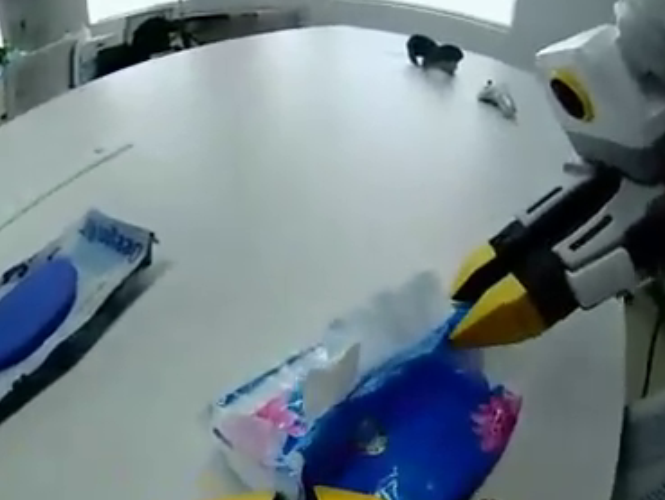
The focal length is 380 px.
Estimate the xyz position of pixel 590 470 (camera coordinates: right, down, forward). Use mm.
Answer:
(159, 115, 159)

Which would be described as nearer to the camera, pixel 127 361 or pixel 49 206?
pixel 127 361

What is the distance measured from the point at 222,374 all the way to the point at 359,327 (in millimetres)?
82

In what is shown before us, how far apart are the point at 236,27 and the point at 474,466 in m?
2.542

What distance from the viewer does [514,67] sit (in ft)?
4.313

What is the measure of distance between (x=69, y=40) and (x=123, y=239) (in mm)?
1746

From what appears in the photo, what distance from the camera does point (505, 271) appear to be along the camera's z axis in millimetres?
196

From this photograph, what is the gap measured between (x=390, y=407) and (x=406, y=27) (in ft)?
7.569

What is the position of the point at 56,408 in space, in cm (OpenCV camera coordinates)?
(-15.7, 8.4, 16.1)

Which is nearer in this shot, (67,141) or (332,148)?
(332,148)

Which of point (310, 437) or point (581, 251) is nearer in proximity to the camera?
point (310, 437)

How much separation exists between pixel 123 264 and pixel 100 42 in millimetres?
3144

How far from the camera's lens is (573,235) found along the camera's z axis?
6.25 inches

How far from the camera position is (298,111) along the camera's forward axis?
522 mm

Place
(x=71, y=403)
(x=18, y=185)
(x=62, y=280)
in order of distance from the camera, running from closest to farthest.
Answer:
1. (x=71, y=403)
2. (x=62, y=280)
3. (x=18, y=185)

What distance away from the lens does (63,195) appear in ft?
1.116

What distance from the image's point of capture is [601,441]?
0.174 m

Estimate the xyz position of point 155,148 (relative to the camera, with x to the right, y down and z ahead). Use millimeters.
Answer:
(-207, -131, 419)

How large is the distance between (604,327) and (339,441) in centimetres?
25.3

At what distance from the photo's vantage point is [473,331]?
0.170 m

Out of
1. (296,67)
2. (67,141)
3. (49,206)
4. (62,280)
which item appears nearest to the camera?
(62,280)

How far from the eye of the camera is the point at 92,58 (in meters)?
2.029

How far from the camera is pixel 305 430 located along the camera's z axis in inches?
4.83
